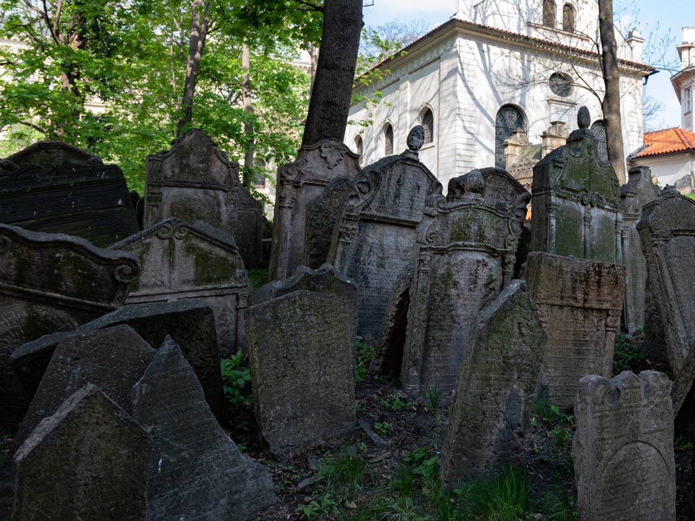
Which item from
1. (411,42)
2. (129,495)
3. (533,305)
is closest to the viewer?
(129,495)

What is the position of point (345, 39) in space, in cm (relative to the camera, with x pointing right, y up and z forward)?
(-3, 374, 856)

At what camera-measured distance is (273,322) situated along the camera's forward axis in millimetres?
3700

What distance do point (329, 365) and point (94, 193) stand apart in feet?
16.3

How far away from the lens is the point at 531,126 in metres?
24.5

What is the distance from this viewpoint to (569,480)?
3.44 metres

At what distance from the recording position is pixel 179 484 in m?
2.84

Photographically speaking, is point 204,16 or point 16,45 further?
point 16,45

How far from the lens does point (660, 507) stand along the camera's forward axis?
307 cm

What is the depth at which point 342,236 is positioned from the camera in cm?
646

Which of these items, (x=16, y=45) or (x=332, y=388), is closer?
(x=332, y=388)

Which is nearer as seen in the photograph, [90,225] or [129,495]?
[129,495]

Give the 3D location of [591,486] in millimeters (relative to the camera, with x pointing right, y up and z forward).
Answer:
(1367, -1267, 2836)

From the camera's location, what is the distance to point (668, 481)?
309 cm

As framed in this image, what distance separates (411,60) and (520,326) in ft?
81.8

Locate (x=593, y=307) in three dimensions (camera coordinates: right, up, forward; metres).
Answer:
(2.45, -0.46, 5.04)

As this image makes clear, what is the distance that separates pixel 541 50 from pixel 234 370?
2347 centimetres

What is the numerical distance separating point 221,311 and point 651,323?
201 inches

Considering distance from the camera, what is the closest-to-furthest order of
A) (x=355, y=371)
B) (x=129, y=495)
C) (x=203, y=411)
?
1. (x=129, y=495)
2. (x=203, y=411)
3. (x=355, y=371)

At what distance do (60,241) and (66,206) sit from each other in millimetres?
3688

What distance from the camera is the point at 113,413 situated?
2265 millimetres

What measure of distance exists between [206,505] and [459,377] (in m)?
1.75

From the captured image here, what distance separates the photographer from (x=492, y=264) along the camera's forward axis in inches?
213
